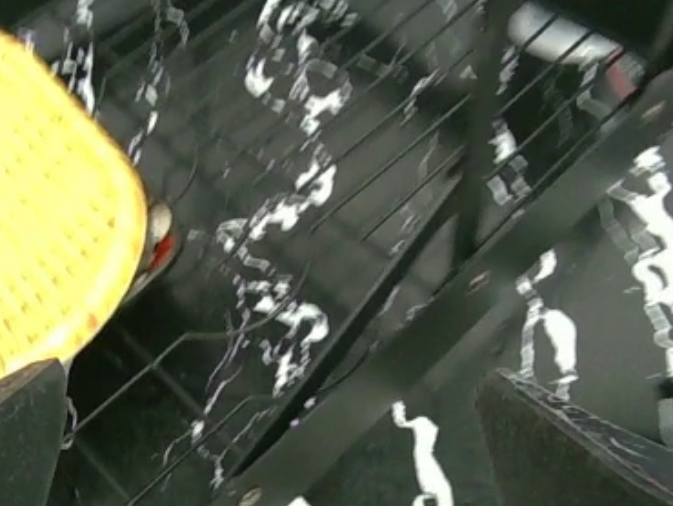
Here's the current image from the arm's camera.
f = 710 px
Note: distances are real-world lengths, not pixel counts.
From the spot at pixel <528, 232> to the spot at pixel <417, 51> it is 176 millimetres.
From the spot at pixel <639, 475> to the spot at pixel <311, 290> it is 211 millimetres.
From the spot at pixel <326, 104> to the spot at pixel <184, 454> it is 187 millimetres.
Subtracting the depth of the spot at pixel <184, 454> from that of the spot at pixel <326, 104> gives 104 millimetres.
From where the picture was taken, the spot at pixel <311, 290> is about 297 millimetres away.
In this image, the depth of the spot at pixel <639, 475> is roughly 92 millimetres.
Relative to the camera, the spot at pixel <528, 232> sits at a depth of 233 millimetres.
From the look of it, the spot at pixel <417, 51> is 378 millimetres from the camera.
